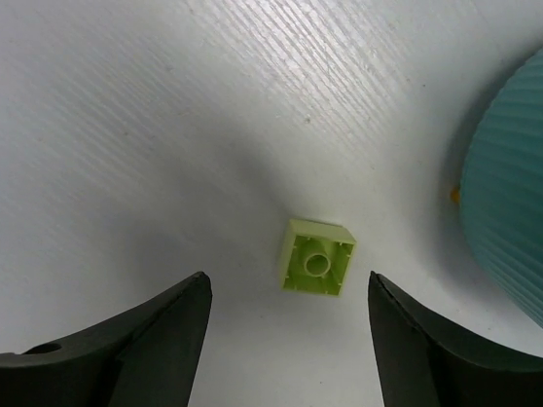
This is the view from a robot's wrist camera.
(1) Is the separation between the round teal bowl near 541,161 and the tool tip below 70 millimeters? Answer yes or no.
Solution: no
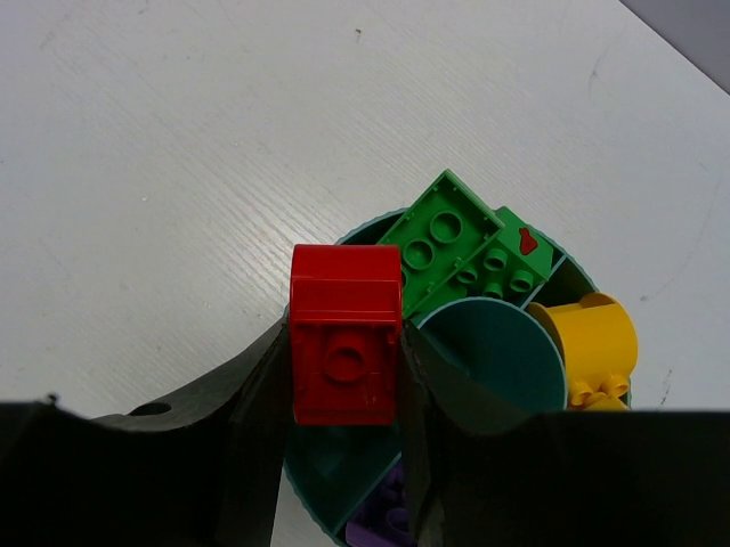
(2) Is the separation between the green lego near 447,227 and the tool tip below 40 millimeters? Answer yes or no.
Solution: no
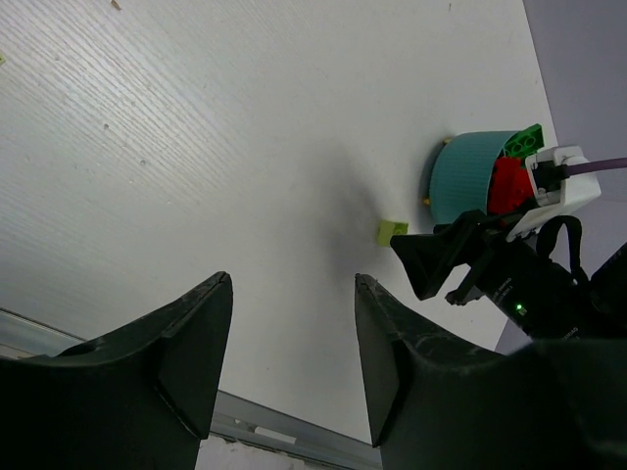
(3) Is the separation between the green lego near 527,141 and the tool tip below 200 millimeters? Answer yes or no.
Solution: no
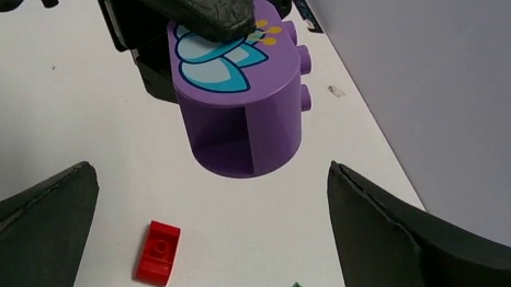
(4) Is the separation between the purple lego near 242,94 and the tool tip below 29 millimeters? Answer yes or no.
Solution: no
